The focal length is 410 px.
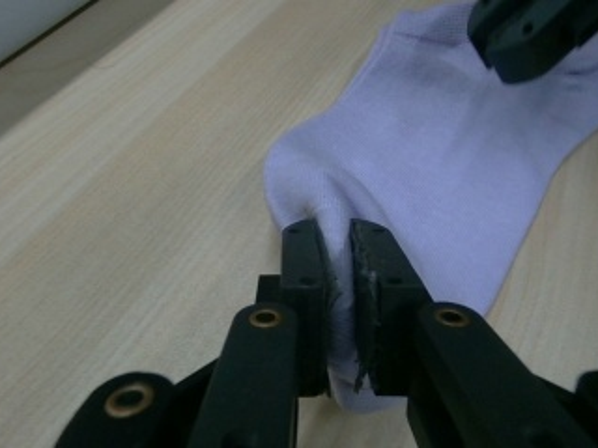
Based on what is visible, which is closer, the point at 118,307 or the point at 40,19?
the point at 118,307

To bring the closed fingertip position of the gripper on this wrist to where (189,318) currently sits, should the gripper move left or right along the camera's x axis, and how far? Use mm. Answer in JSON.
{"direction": "left", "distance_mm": 43}

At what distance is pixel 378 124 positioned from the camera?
160 millimetres

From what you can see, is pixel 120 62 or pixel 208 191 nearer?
pixel 208 191

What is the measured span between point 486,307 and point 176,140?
0.122 m

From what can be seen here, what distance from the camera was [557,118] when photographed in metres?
0.166

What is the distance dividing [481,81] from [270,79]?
0.089 m

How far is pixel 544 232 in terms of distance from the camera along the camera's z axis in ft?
0.462

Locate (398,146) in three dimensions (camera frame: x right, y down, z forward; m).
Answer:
(0.038, -0.029, 0.152)

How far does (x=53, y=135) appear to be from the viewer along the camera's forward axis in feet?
0.510

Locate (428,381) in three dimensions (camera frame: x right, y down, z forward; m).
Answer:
(0.022, 0.026, 0.068)

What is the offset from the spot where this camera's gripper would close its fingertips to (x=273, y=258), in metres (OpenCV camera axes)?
(-0.018, 0.004, 0.019)

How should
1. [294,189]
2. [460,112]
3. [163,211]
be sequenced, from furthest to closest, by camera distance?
1. [460,112]
2. [163,211]
3. [294,189]

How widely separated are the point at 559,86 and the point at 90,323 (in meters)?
0.201

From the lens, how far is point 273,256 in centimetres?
13.3

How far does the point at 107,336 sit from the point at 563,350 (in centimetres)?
13.6

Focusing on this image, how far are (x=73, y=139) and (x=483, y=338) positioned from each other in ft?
0.511

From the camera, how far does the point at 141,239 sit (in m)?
0.135

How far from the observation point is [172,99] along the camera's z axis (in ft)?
0.545

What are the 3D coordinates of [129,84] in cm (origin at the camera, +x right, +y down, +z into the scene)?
(-7.1, -5.8, 17.0)

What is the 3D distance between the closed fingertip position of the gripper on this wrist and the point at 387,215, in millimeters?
25

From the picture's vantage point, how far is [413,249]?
12.1 cm

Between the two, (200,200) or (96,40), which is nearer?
(200,200)

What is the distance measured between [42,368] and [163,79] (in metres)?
0.119

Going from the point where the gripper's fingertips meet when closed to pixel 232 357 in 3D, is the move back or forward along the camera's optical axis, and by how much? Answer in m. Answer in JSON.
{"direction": "back", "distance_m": 0.054}

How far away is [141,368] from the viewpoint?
0.379 ft

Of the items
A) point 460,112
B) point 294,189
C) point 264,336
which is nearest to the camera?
point 264,336
